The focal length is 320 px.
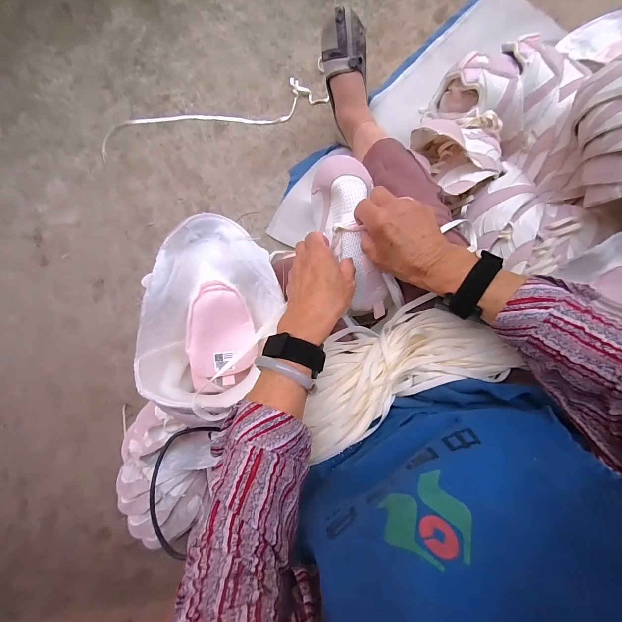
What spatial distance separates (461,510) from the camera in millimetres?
226

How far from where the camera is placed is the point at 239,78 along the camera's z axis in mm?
807

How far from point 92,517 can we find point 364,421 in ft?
3.219

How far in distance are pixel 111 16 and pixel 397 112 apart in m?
0.830

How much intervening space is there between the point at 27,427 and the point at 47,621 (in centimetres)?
57.3

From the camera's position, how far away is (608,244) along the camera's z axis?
0.471 metres

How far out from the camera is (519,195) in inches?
21.56

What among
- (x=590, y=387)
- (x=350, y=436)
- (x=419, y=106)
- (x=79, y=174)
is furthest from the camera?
(x=79, y=174)

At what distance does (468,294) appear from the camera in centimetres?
29.5

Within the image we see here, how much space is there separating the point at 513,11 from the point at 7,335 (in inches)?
59.13

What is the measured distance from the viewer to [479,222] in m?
0.577

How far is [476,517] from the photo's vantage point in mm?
221

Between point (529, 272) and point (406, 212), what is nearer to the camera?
point (406, 212)

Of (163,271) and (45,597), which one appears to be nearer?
(163,271)

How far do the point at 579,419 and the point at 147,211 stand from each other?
3.112 feet

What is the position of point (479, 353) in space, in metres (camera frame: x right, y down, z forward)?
(0.191, 0.048, 0.362)

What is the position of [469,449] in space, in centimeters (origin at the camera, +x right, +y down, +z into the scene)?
(13.1, 11.5, 26.6)

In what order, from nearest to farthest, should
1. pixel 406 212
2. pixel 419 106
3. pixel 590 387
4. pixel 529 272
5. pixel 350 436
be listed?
pixel 590 387 < pixel 406 212 < pixel 350 436 < pixel 529 272 < pixel 419 106

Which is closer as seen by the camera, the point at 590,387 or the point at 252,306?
the point at 590,387

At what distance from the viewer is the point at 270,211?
2.629 ft

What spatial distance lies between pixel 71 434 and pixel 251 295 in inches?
33.32

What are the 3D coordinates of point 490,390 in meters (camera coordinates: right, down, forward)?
(0.185, 0.082, 0.331)

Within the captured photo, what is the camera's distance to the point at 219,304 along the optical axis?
393 mm
